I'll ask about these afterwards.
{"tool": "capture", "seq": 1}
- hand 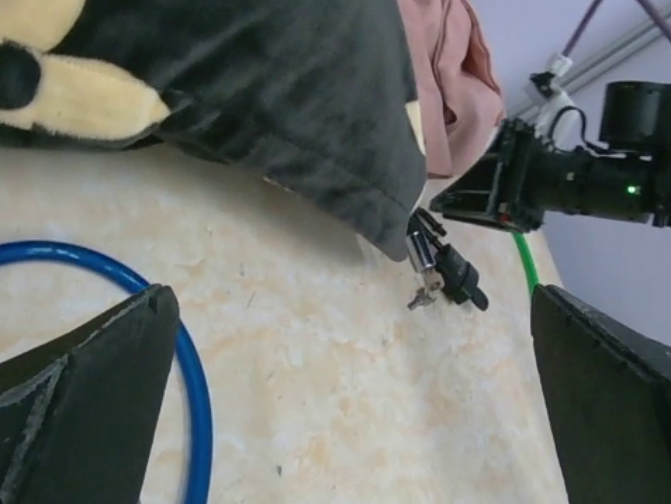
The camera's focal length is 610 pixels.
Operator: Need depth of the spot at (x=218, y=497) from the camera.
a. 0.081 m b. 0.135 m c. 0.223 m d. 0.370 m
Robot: d
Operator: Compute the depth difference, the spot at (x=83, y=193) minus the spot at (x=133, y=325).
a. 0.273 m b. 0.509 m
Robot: a
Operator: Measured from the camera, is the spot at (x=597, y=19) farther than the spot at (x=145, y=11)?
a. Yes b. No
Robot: a
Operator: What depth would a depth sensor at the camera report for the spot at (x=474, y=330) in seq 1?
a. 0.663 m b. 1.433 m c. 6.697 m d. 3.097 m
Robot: a
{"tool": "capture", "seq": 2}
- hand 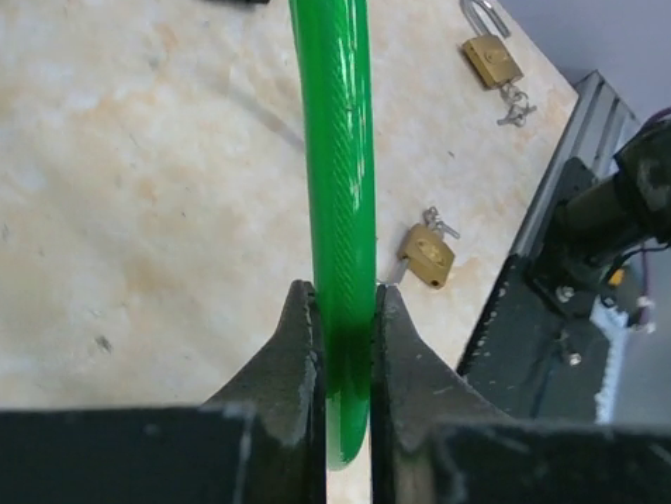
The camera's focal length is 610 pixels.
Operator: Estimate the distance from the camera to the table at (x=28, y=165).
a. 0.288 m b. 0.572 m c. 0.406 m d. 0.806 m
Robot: a
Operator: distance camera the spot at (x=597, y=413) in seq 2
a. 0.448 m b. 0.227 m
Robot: a
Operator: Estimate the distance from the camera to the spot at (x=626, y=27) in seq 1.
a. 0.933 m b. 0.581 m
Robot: a
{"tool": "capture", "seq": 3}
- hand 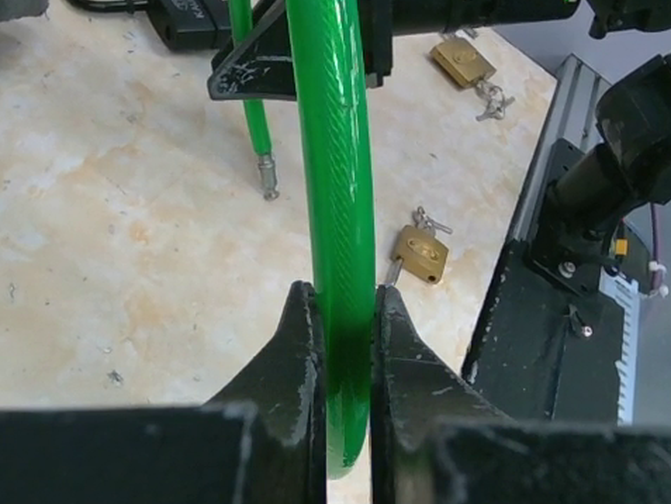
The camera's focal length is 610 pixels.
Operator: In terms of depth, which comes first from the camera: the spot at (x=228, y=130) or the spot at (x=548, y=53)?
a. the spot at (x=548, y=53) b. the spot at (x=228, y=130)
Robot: b
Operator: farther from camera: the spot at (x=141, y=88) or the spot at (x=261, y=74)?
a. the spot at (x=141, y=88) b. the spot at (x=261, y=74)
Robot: a
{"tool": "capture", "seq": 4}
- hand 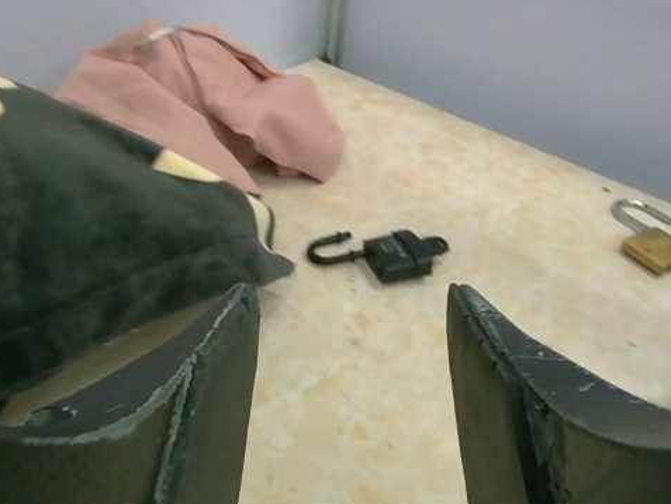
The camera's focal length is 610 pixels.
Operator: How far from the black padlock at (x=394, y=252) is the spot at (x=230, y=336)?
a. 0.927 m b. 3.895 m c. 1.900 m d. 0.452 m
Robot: d
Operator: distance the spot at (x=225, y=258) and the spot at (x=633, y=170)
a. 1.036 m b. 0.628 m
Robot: b
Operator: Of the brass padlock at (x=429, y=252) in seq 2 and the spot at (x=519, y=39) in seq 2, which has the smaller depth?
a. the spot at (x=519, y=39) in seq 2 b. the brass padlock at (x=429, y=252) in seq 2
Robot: b
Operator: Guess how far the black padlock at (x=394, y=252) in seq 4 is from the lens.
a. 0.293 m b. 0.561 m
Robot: b
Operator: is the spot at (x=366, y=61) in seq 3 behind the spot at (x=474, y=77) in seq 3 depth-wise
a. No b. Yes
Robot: a
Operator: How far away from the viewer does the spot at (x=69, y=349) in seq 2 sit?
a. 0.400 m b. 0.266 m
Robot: b
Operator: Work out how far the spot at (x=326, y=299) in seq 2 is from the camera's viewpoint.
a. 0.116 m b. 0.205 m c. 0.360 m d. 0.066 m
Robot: a
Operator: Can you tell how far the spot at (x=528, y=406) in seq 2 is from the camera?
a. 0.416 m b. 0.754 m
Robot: a
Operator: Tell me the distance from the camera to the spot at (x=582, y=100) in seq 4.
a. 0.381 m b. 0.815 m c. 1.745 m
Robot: b
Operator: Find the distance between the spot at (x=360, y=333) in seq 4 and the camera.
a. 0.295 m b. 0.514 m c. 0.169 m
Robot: b
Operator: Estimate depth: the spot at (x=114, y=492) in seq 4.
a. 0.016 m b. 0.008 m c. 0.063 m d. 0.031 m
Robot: c
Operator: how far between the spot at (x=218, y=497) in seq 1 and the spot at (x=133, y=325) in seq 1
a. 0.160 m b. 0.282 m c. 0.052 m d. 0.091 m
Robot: b
